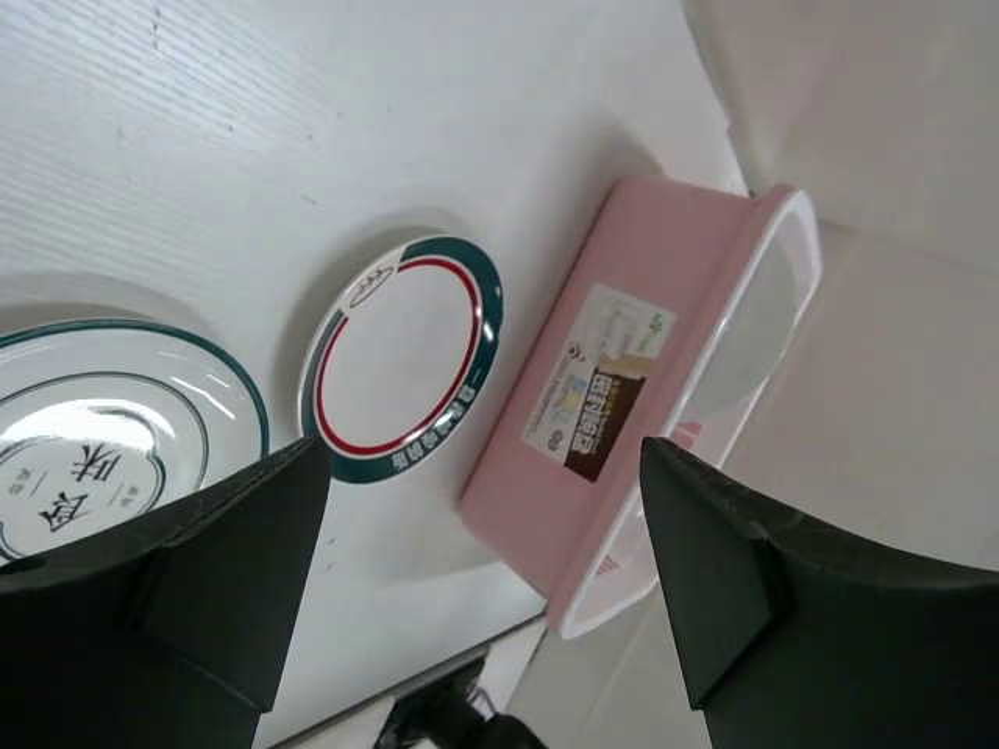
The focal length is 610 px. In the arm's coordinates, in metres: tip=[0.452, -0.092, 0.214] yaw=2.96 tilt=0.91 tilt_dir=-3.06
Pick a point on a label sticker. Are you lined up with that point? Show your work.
Label sticker: at (618, 334)
Going straight down, the gripper lands at: (122, 240)
Error right in the image: about 0.297 m
Error up in the image: about -0.175 m
Image right, in the arm's axes = (cos(yaw), sin(yaw)) = (cos(2.96), sin(2.96)) = (-0.984, 0.181)
Image up, in the arm's axes = (-sin(yaw), cos(yaw)) = (-0.181, -0.984)
Move = error right * image right + error up * image up = 0.297 * (-0.984, 0.181) + (-0.175) * (-0.181, -0.984) = (-0.261, 0.226) m
New position = tip + move = (0.452, -0.092) + (-0.261, 0.226) = (0.191, 0.134) m
Length of the move = sqrt((-0.261)^2 + 0.226^2) = 0.345 m
Lined up (within 0.02 m)? 0.345 >= 0.02, so no
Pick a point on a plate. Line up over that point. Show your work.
Plate: at (400, 358)
Going straight down, the gripper lands at: (122, 240)
Error right in the image: about 0.130 m
Error up in the image: about -0.135 m
Image right, in the arm's axes = (cos(yaw), sin(yaw)) = (cos(2.96), sin(2.96)) = (-0.984, 0.181)
Image up, in the arm's axes = (-sin(yaw), cos(yaw)) = (-0.181, -0.984)
Move = error right * image right + error up * image up = 0.130 * (-0.984, 0.181) + (-0.135) * (-0.181, -0.984) = (-0.103, 0.156) m
New position = tip + move = (0.452, -0.092) + (-0.103, 0.156) = (0.349, 0.064) m
Length of the move = sqrt((-0.103)^2 + 0.156^2) = 0.187 m
Lined up to begin with (within 0.02 m)? 0.187 >= 0.02, so no
